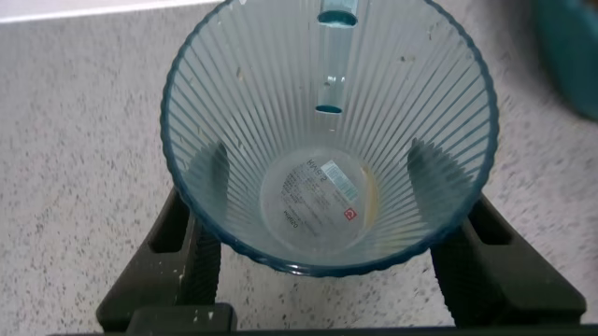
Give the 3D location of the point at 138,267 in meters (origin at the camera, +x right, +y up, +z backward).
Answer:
(-0.037, -0.024, -0.073)

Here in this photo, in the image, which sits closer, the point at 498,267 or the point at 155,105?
the point at 498,267

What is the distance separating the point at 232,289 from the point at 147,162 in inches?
5.79

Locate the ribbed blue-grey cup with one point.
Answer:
(326, 111)

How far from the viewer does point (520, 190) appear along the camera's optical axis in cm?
22.3

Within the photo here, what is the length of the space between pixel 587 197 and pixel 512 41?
0.495 feet

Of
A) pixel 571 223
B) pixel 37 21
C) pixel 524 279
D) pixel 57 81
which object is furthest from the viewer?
pixel 37 21

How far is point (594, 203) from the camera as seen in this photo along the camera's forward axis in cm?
21.2

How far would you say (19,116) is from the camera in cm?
34.1

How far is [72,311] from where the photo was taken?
0.795 feet

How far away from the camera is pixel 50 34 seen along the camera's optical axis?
39.2 cm

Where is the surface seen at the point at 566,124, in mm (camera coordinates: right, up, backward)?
(217, 34, -237)

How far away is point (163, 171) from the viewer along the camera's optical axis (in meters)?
0.282

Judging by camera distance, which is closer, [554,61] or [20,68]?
[554,61]

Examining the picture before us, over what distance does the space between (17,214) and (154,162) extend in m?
0.144

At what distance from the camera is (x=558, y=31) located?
0.692 feet

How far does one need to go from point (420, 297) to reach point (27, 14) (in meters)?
0.575

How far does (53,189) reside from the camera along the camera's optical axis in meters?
0.293
